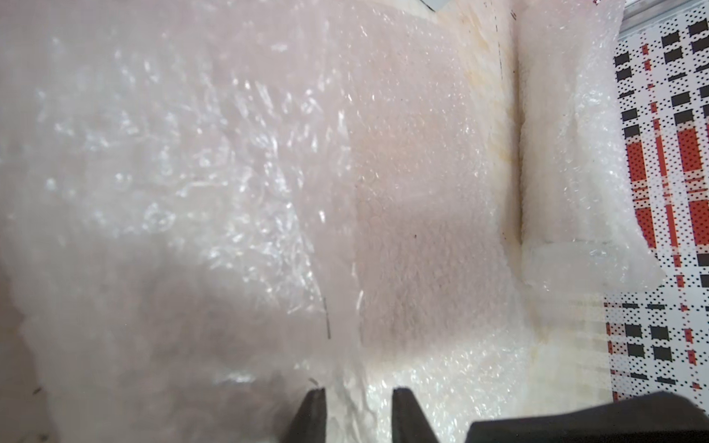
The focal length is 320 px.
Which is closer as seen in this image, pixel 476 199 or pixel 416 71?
pixel 416 71

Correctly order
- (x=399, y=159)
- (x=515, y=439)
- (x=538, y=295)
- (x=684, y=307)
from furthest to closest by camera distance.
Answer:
1. (x=684, y=307)
2. (x=538, y=295)
3. (x=399, y=159)
4. (x=515, y=439)

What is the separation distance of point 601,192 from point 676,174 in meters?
0.42

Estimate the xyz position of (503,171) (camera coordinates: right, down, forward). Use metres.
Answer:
(0.153, -0.048, 0.325)

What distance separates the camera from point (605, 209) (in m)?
0.28

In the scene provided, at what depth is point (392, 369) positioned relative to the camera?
192 mm

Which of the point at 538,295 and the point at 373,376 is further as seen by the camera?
the point at 538,295

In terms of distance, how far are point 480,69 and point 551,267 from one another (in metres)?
0.20

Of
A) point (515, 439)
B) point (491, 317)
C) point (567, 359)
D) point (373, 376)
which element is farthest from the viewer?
point (567, 359)

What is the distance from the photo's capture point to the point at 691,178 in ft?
1.73

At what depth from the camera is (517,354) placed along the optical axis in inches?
11.65

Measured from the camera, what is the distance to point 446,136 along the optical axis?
0.853 feet

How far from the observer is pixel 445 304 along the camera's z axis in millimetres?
234

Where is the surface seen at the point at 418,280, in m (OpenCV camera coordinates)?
(0.044, 0.038, 0.217)

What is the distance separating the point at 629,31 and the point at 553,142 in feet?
1.71

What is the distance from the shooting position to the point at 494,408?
258 mm

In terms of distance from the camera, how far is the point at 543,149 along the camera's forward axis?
32.2 cm

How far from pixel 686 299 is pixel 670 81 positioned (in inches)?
14.07

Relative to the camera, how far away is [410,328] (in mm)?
206

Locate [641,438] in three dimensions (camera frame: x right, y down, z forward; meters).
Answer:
(0.097, 0.069, 0.105)

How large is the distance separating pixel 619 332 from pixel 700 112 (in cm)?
37.5

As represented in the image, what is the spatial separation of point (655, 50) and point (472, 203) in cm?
62.0

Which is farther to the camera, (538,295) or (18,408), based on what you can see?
(538,295)
